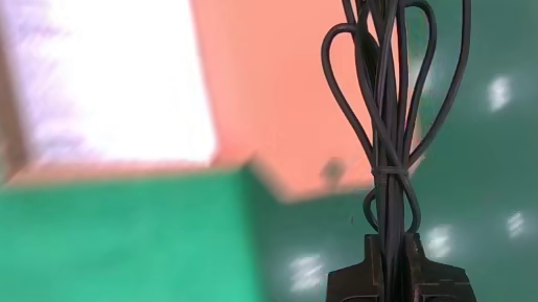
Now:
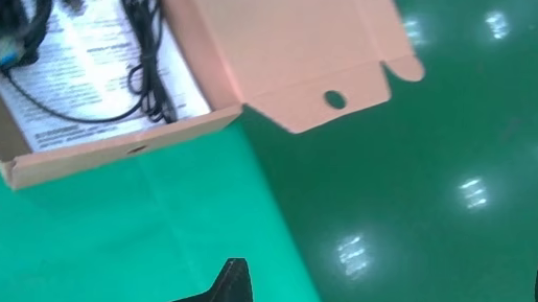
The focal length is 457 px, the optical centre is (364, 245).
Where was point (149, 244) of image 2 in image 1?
[227, 181]
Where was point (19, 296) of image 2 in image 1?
[100, 202]
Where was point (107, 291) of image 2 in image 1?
[179, 217]
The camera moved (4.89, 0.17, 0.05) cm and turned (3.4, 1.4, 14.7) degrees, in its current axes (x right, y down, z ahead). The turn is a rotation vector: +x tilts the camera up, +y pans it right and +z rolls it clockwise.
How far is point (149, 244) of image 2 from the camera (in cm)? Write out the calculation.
Same point in image 1: (227, 181)
Lens distortion: small
With the camera's turn undone = (227, 181) rotated by (-3.4, -1.4, -14.7) degrees = (207, 246)
Shift in x = 207 - 149 = 58 px
Pixels from centre = 207 - 364 = -157 px
Depth = (focal length · move right - pixels from centre · move ahead) / shift = (457 · 4.89 - (-157) · 0.05) / 58 = (2234.73 - (-7.85)) / 58 = 2242.58 / 58 = 38.7 cm
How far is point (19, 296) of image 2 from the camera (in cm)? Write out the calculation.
Same point in image 1: (100, 202)
Lens distortion: small
With the camera's turn undone = (100, 202) rotated by (-3.4, -1.4, -14.7) degrees = (86, 299)
Shift in x = 86 - 19 = 67 px
Pixels from centre = 86 - 364 = -278 px
Depth = (focal length · move right - pixels from centre · move ahead) / shift = (457 · 4.89 - (-278) · 0.05) / 67 = (2234.73 - (-13.9)) / 67 = 2248.63 / 67 = 33.6 cm
